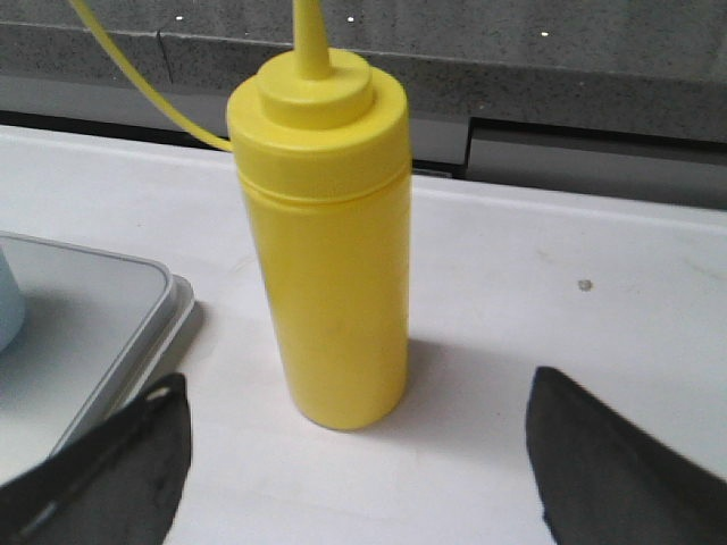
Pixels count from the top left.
Question: What's the range from the camera to pixel [695, 63], in millimeters? No need to be exact.
Answer: 345 mm.

Question: What's the range from the camera to pixel [506, 179], in millimeters? No need to be exact.
Answer: 427 mm.

Question: What's the range from the camera to pixel [44, 212], in millimeters? No need to be exact.
Answer: 408 mm.

Question: What's the range from the camera to pixel [168, 260], in millimeters? No need to be exact.
Answer: 368 mm.

Question: What's the range from the camera to pixel [49, 503], in millimeters? No need to be exact.
Answer: 69 mm.

Question: What's the range from the camera to pixel [114, 352], in millimeters? No need to be exact.
Answer: 273 mm.

